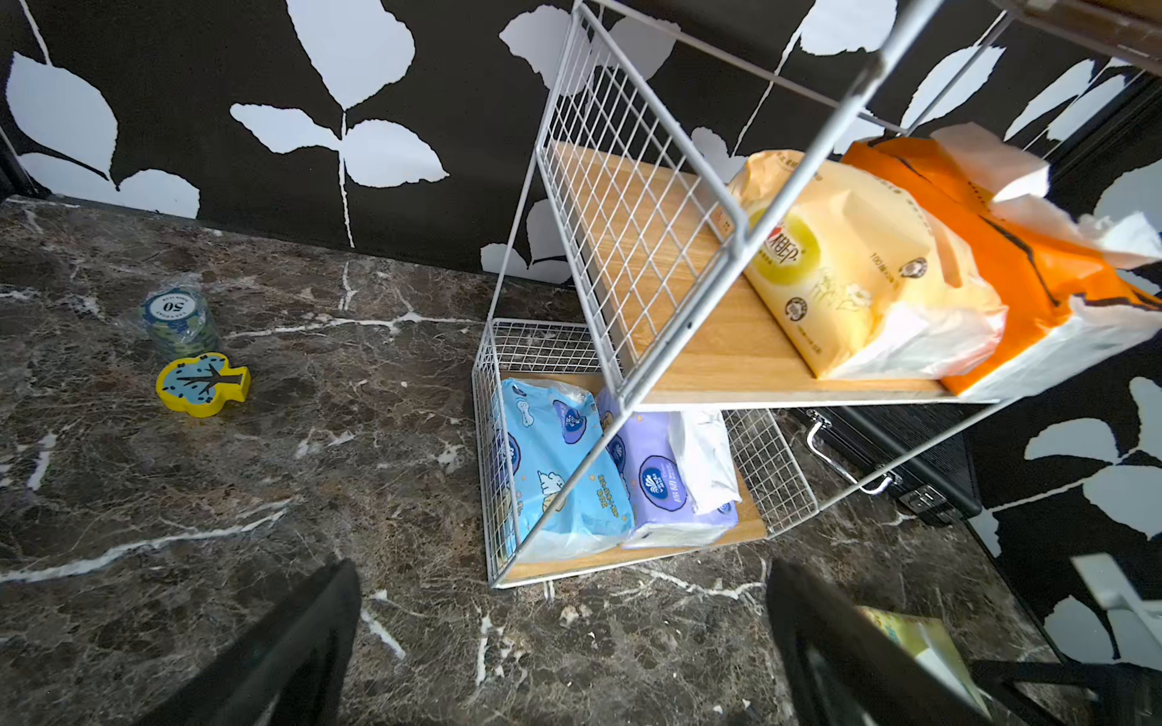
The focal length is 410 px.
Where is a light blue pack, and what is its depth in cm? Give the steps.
Pixel: (551, 409)
Edges: (558, 382), (579, 556)
Span in the image = √((579 − 558)² + (556 − 382)²) = 175 px
Actual span ≈ 15.0 cm
Depth = focal length × actual span / span in the image = 410 × 15.0 / 175 = 35.1 cm
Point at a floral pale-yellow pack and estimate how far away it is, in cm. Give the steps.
Pixel: (865, 278)
Edges: (812, 369), (939, 221)
Span in the image = √((939 − 812)² + (369 − 221)²) = 195 px
Actual span ≈ 8.9 cm
Depth = focal length × actual span / span in the image = 410 × 8.9 / 195 = 18.7 cm
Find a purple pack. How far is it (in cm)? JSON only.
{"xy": [639, 449], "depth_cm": 35.6}
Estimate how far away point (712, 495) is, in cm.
34.0
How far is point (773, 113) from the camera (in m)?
0.475
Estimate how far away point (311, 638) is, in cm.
7.7
